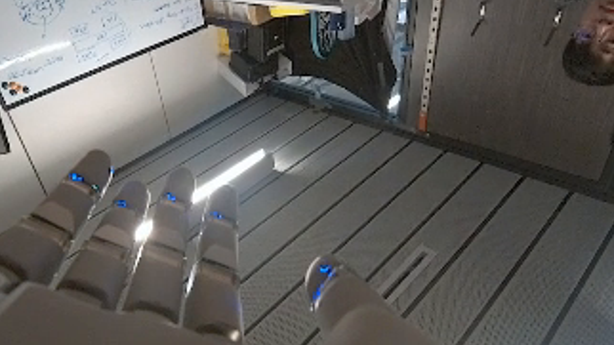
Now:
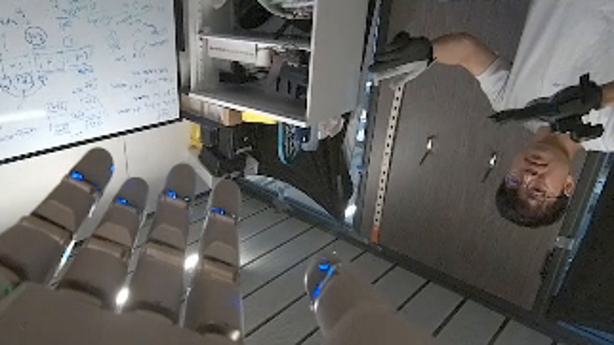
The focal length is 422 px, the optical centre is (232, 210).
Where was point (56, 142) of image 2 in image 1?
[85, 67]
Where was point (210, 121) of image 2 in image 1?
[237, 22]
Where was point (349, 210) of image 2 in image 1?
[393, 100]
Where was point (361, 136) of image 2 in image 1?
[402, 15]
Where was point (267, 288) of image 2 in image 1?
[308, 193]
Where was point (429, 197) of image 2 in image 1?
[483, 71]
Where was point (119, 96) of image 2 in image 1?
[139, 9]
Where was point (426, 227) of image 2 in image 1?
[479, 106]
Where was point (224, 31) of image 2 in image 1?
out of view
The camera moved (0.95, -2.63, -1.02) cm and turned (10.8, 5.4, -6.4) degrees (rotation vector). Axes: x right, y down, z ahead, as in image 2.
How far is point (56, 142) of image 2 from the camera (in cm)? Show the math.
In image 1: (85, 67)
Lens distortion: small, but non-square pixels can throw off triangulation
Depth ~ 207.9 cm
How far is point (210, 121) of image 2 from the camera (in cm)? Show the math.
In image 1: (237, 22)
Lens distortion: small, but non-square pixels can throw off triangulation
Depth ~ 256.3 cm
